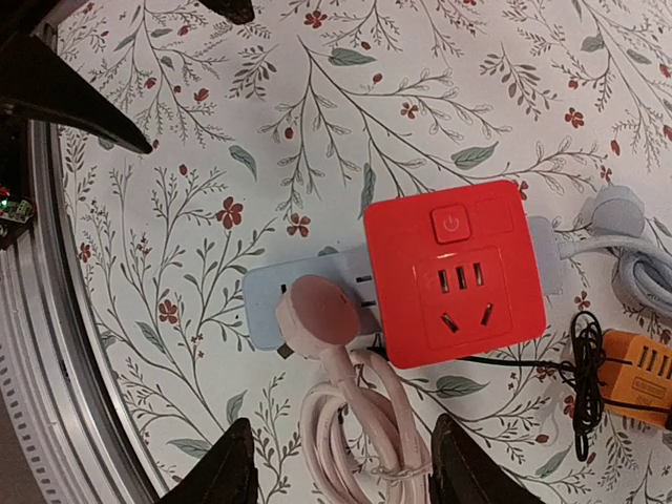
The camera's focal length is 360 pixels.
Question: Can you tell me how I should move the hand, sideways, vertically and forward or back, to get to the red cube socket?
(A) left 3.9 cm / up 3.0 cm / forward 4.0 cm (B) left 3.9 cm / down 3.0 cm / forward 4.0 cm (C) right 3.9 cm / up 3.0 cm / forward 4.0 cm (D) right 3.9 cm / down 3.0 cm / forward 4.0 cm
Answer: (C) right 3.9 cm / up 3.0 cm / forward 4.0 cm

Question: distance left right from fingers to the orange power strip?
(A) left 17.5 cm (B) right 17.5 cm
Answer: (B) right 17.5 cm

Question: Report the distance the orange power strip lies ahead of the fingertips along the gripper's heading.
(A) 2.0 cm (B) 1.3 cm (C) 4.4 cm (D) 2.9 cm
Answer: (C) 4.4 cm

